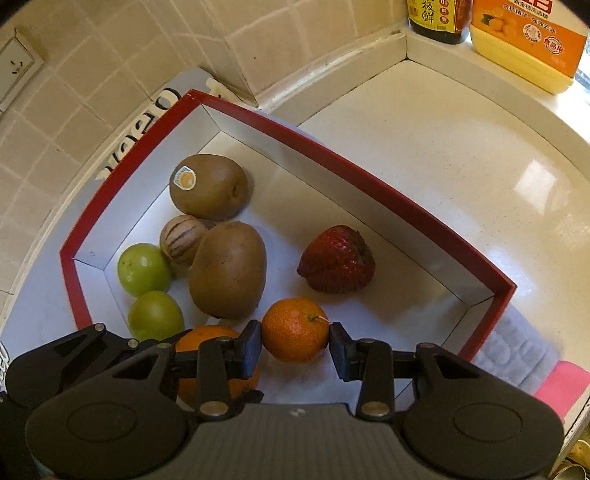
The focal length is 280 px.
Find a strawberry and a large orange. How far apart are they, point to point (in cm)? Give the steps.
Strawberry: pixel (336, 262), depth ≈ 15.8 cm
Large orange: pixel (295, 327), depth ≈ 12.0 cm
Gap in the image plane ≈ 3.7 cm
Depth gap = 15.8 - 12.0 = 3.8 cm
Distance = √(gap in the image plane² + depth gap²) = √(3.7² + 3.8²) = 5.3 cm
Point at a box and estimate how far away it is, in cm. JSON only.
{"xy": [433, 289], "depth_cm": 16.6}
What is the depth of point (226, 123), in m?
0.234
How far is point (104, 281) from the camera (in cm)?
24.8
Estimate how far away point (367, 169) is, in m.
0.239
